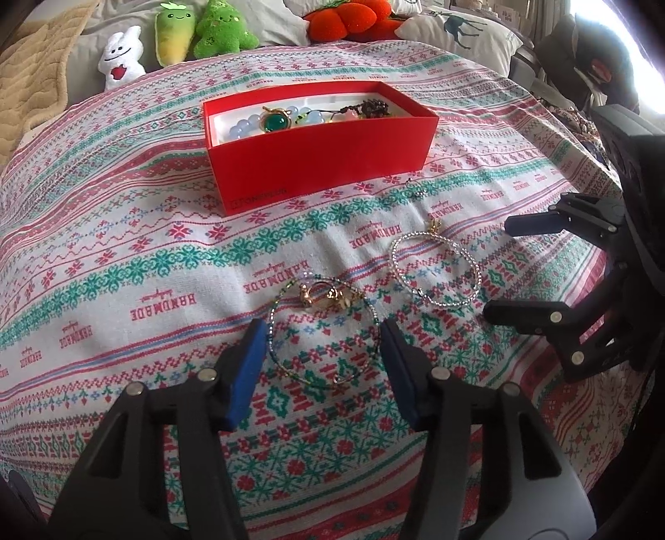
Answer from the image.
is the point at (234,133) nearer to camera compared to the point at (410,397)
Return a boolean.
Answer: False
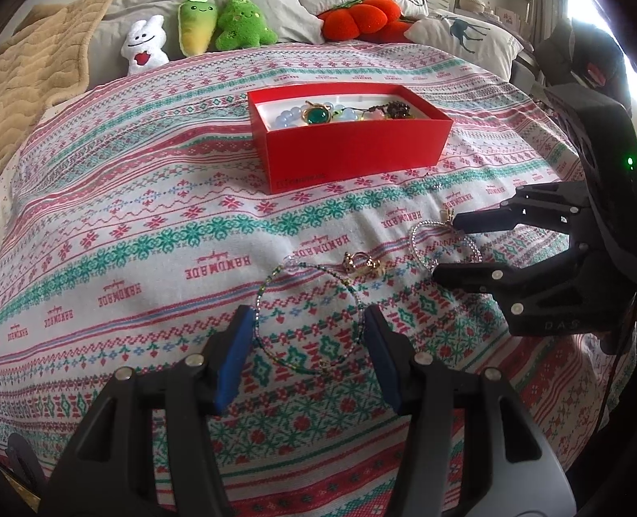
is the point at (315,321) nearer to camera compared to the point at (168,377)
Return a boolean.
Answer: False
